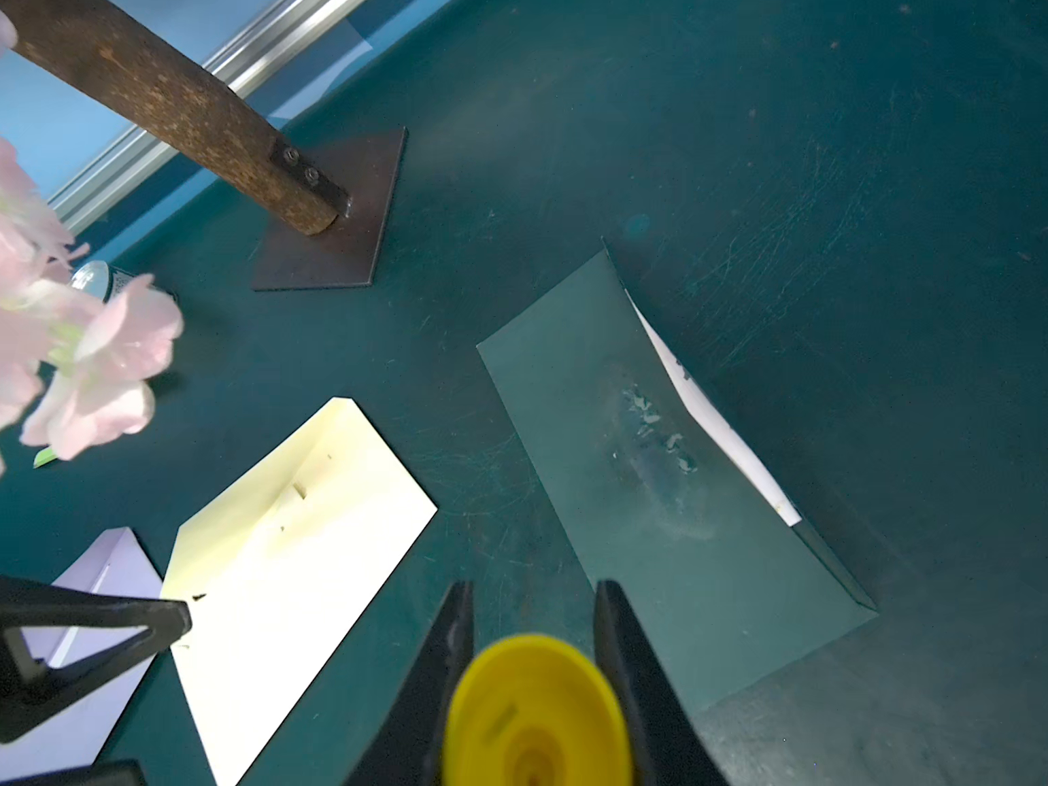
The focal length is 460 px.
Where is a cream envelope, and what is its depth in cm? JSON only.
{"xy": [285, 555], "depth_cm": 33.3}
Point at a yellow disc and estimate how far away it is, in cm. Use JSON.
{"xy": [540, 677], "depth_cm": 7.1}
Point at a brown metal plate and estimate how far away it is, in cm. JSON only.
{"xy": [326, 261], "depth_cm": 41.0}
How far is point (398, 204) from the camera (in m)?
0.400
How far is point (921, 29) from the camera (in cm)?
27.5
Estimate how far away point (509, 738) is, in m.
0.068
